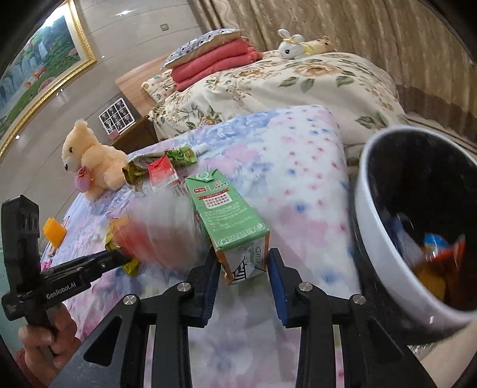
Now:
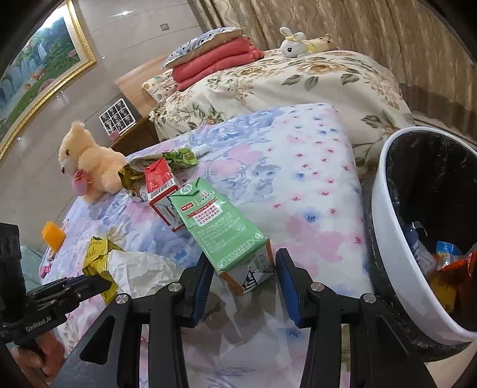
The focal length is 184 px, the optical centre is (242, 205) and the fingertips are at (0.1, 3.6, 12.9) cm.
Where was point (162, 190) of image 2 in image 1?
[165, 184]
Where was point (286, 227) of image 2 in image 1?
[278, 217]
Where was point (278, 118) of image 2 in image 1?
[274, 119]
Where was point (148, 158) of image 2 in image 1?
[150, 155]
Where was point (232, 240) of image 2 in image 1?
[236, 225]
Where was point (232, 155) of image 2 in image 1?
[230, 153]
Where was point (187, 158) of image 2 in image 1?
[188, 156]
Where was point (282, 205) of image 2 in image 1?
[274, 198]
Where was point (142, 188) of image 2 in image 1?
[145, 183]
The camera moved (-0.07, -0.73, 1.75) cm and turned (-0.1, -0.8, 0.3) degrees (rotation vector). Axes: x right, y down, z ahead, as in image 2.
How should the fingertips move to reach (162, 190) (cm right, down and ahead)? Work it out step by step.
In image 1: (165, 184)
Lens distortion: small
Corrected for the turn = (165, 184) rotated by (0.1, 0.8, -0.3) degrees = (168, 184)
Disparity in x = 168 - 162 = 6 px, too small to triangulate
Depth by eye ~ 16.1 cm
Right of the camera ~ -7.6 cm
Down from the camera ~ -1.3 cm
Offset = (right, down, depth) - fingertips = (-7.6, -1.3, 16.1) - (0.1, 3.6, 12.9) = (-7.7, -4.9, 3.2) cm
Would the fingertips close on that exact spot? no
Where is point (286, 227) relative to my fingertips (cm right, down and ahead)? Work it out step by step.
In image 1: (278, 217)
Lens distortion: too large to triangulate
Depth by eye ~ 14.3 cm
Right of the camera = (x - centre x) * depth / focal length = (286 - 242) * 14.3 / 184 = 3.4 cm
Down from the camera = (y - centre y) * depth / focal length = (227 - 205) * 14.3 / 184 = 1.7 cm
Offset = (right, down, depth) - fingertips = (3.4, 1.7, 14.3) - (0.1, 3.6, 12.9) = (3.3, -1.9, 1.4) cm
Would the fingertips close on that exact spot? no
